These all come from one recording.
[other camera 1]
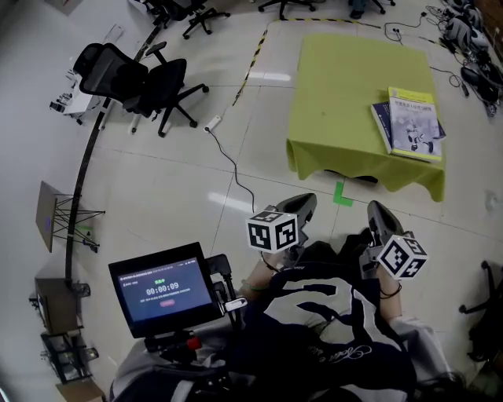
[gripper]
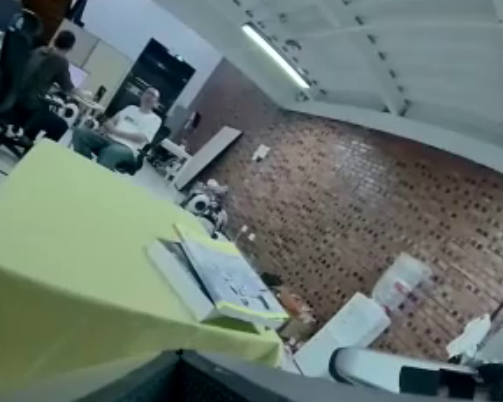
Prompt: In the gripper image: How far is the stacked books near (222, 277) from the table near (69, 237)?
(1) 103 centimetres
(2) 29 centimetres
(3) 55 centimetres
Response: 2

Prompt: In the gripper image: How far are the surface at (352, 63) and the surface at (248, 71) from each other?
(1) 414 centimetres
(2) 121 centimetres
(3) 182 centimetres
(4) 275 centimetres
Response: 3

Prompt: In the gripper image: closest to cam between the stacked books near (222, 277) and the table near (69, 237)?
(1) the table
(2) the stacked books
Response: 1

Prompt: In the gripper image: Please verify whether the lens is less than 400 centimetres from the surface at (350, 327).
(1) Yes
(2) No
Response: 1

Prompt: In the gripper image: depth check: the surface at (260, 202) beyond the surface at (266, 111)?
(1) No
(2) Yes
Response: 1

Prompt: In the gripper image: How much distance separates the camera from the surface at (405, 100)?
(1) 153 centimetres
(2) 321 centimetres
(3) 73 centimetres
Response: 2

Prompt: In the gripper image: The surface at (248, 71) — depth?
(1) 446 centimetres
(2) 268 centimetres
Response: 1

